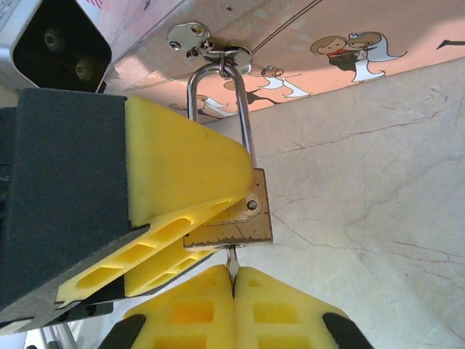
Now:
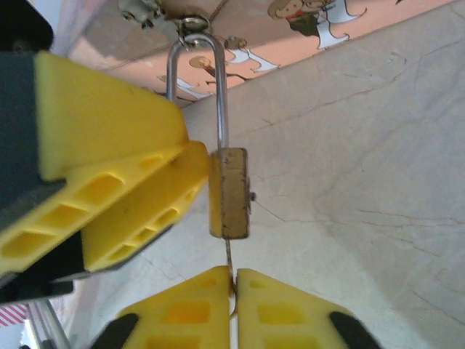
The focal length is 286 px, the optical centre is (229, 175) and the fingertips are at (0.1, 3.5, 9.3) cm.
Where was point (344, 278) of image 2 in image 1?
[375, 308]
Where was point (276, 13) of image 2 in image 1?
[318, 50]
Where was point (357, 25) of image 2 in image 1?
[396, 64]
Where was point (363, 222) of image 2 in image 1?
[397, 253]
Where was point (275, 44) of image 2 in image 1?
[311, 75]
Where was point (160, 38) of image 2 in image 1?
[201, 63]
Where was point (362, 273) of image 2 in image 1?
[395, 304]
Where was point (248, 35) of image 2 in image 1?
[286, 66]
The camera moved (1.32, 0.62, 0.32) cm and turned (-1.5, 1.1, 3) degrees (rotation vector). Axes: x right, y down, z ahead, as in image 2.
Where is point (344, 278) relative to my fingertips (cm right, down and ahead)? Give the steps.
Match in image 1: (375, 308)
Lens distortion: small
Corrected for the turn = (375, 308) rotated by (1.5, -1.1, -3) degrees = (373, 290)
Parallax in x = 373 - 344 = 29 px
Pixels from centre = 373 - 229 = 144 px
Depth = (focal length * move right - pixels from centre * move ahead) / parallax = (286 * 1.32 - 144 * 0.32) / 29 = (377.52 - 46.08) / 29 = 331.44 / 29 = 11.4 cm
Right of the camera = (x - centre x) * depth / focal length = (344 - 229) * 11.4 / 286 = 4.6 cm
Down from the camera = (y - centre y) * depth / focal length = (278 - 175) * 11.4 / 286 = 4.1 cm
From the fingertips = (right, down, depth) - fingertips = (4.6, 4.1, 11.4) - (0.1, 3.5, 9.3) = (4.5, 0.6, 2.1) cm
Between the fingers? no
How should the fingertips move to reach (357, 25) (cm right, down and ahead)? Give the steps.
Match in image 1: (396, 64)
Lens distortion: small
Corrected for the turn = (396, 64) rotated by (1.5, -1.1, -3) degrees = (384, 48)
Parallax in x = 384 - 357 = 27 px
Pixels from centre = 384 - 229 = 155 px
Depth = (focal length * move right - pixels from centre * move ahead) / parallax = (286 * 1.32 - 155 * 0.32) / 27 = (377.52 - 49.6) / 27 = 327.92 / 27 = 12.1 cm
Right of the camera = (x - centre x) * depth / focal length = (357 - 229) * 12.1 / 286 = 5.4 cm
Down from the camera = (y - centre y) * depth / focal length = (25 - 175) * 12.1 / 286 = -6.3 cm
From the fingertips = (right, down, depth) - fingertips = (5.4, -6.3, 12.1) - (0.1, 3.5, 9.3) = (5.3, -9.8, 2.8) cm
Between the fingers? no
